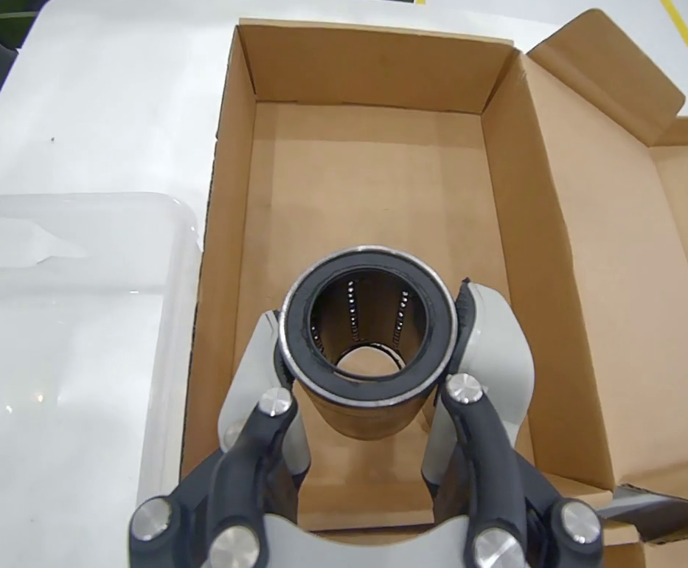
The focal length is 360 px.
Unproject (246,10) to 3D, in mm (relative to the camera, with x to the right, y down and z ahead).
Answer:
(-99, -275, 373)

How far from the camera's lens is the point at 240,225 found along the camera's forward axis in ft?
0.868

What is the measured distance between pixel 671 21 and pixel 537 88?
2.212 metres

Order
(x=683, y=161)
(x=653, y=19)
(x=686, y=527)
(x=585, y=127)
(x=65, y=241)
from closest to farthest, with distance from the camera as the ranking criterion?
(x=686, y=527) < (x=65, y=241) < (x=585, y=127) < (x=683, y=161) < (x=653, y=19)

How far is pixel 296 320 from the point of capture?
108 mm

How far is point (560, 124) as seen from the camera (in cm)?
25.1

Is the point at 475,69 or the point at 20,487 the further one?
the point at 475,69

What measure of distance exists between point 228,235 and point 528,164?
21.6 cm

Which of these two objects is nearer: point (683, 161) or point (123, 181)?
point (123, 181)

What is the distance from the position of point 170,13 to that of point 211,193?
11.20 inches

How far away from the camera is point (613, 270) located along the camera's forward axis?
214 mm

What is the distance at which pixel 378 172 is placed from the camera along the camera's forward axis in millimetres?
299

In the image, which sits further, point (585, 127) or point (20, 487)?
point (585, 127)

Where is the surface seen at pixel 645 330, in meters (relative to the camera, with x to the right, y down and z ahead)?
(0.200, 0.030, 0.207)

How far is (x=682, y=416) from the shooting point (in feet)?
0.655

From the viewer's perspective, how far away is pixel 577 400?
18.4 centimetres

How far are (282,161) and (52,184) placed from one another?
0.596 feet

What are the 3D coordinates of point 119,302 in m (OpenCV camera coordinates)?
(-0.158, 0.013, 0.260)

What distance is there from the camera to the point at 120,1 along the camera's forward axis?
0.376 m

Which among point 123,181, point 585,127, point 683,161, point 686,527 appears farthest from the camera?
point 683,161

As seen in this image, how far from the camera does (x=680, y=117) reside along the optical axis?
1.016 feet

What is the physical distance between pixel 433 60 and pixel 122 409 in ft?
1.118

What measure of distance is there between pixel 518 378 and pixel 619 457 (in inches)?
5.33
